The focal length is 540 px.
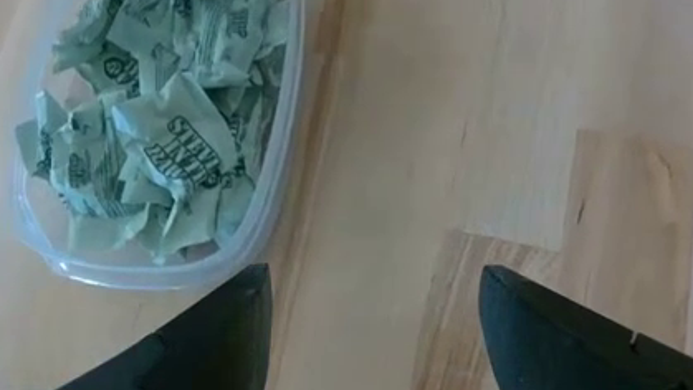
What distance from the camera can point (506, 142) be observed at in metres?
0.207

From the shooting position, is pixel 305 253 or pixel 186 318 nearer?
pixel 186 318

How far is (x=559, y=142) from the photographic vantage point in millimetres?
205

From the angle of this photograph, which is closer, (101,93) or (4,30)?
(101,93)

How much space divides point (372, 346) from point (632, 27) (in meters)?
0.159

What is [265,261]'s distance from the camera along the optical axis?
0.207 m

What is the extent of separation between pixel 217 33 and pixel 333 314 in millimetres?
110

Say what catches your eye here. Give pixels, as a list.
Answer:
- clear rounded-rectangular tub [78, 250]

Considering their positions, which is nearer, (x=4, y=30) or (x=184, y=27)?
(x=184, y=27)

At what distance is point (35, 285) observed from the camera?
0.217m

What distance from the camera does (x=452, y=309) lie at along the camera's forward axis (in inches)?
7.66

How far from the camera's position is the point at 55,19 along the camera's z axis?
0.820ft

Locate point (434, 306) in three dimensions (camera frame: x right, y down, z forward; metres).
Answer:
(0.032, 0.040, 0.196)

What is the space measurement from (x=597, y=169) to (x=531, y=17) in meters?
0.068

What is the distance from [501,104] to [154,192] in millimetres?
134

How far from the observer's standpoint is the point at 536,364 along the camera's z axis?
84mm

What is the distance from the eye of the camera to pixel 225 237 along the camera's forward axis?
0.577 ft

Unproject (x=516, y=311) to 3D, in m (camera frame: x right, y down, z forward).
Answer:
(0.028, 0.019, 0.089)
